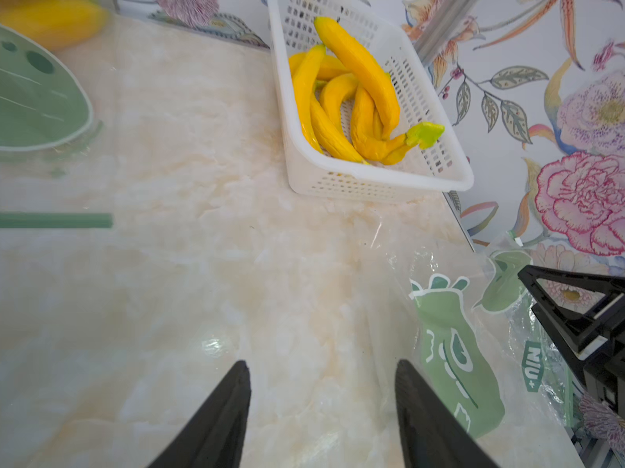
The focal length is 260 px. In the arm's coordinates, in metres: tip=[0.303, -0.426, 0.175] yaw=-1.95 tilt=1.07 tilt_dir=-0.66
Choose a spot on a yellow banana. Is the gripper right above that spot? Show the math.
Yellow banana: at (351, 52)
Where the gripper would land: (232, 386)
Gap right in the picture ≈ 0.082 m
Gap up in the picture ≈ 0.396 m
Picture right, in the arm's axes = (cos(yaw), sin(yaw)) = (cos(-1.95), sin(-1.95)) = (-0.370, -0.929)
Picture up, in the arm's axes = (-sin(yaw), cos(yaw)) = (0.929, -0.370)
Move = gap right × picture right + gap up × picture up = 0.082 × (-0.370, -0.929) + 0.396 × (0.929, -0.370) = (0.338, -0.223) m
Goal = tip + move = (0.303, -0.426) + (0.338, -0.223) = (0.641, -0.649) m
Length of the move = √(0.338² + (-0.223)²) = 0.405 m
Lined up (within 0.02 m)? 0.405 ≥ 0.02, so no
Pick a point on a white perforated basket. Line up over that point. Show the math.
White perforated basket: at (382, 181)
Where the gripper would land: (232, 386)
Gap right in the picture ≈ 0.102 m
Gap up in the picture ≈ 0.173 m
Picture right, in the arm's axes = (cos(yaw), sin(yaw)) = (cos(-1.95), sin(-1.95)) = (-0.370, -0.929)
Picture up, in the arm's axes = (-sin(yaw), cos(yaw)) = (0.929, -0.370)
Move = gap right × picture right + gap up × picture up = 0.102 × (-0.370, -0.929) + 0.173 × (0.929, -0.370) = (0.123, -0.159) m
Goal = tip + move = (0.303, -0.426) + (0.123, -0.159) = (0.426, -0.585) m
Length of the move = √(0.123² + (-0.159)²) = 0.201 m
Already lined up (within 0.02 m)? 0.201 ≥ 0.02, so no
